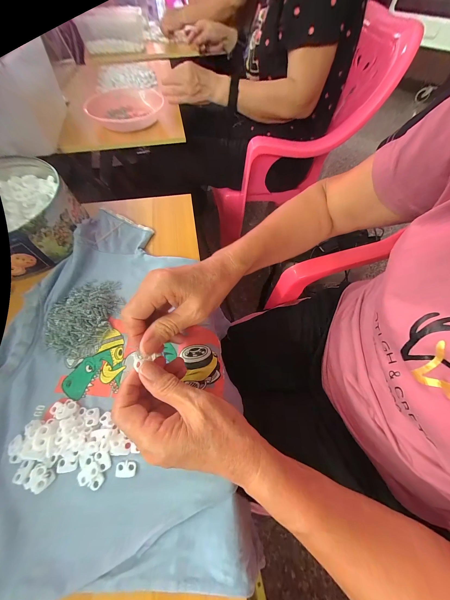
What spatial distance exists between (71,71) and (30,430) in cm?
123.9

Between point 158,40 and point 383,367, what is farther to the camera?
point 158,40

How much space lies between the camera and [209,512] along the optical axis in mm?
188

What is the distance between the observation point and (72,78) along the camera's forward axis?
2.716 feet

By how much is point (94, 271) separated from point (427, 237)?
39.7cm

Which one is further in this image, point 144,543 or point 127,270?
point 127,270

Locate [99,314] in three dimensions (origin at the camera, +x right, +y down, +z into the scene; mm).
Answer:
(-163, 19, 275)

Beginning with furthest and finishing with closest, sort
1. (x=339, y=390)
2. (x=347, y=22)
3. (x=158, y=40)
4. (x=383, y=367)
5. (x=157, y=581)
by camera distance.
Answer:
(x=158, y=40) → (x=347, y=22) → (x=339, y=390) → (x=383, y=367) → (x=157, y=581)

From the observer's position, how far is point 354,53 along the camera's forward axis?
53.4cm

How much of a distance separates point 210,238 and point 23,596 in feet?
4.195

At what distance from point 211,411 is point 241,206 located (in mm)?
769

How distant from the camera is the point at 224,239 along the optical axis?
1014 millimetres

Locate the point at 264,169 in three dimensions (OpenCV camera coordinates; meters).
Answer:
(0.119, -0.398, 0.643)

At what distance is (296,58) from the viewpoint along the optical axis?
471 millimetres

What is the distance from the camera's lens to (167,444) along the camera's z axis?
15.8 centimetres

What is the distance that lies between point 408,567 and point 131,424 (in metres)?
0.234

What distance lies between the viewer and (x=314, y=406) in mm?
356

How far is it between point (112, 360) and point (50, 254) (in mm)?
189

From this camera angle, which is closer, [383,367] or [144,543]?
[144,543]

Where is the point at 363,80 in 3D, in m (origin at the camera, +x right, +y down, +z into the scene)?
(0.400, -0.632, 0.608)

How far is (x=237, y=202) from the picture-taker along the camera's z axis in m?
0.786

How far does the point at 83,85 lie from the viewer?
0.851m

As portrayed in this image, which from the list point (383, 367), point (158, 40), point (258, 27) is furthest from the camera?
point (158, 40)
